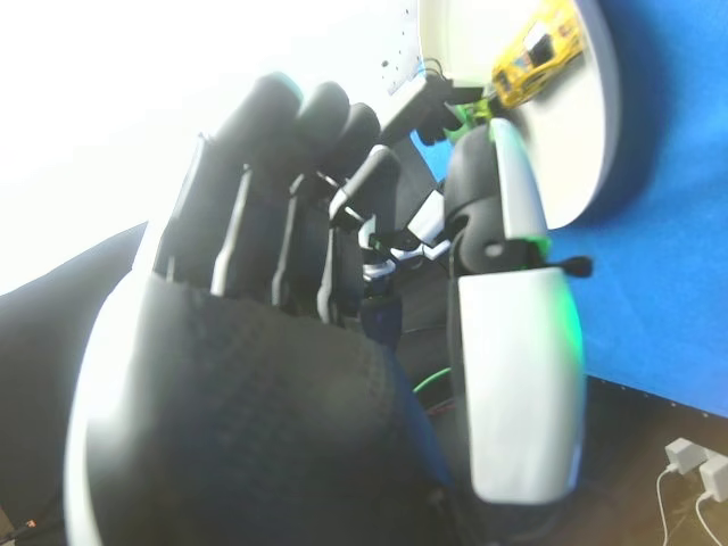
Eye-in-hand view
(1) Check which of the surface at column 691, row 66 and the surface at column 589, row 323 is farther from the camera.
Solution: My answer is the surface at column 589, row 323.
(2) quick q: the surface at column 662, row 99 farther from cam than the surface at column 654, row 272? Yes or no?
Solution: No
(3) Any idea how far the surface at column 589, row 323 is from the surface at column 662, row 99?
Solution: About 24.3 cm, straight-line.
(4) What's the depth of the surface at column 685, row 237 in this frame?
Solution: Looks like 22.8 cm.
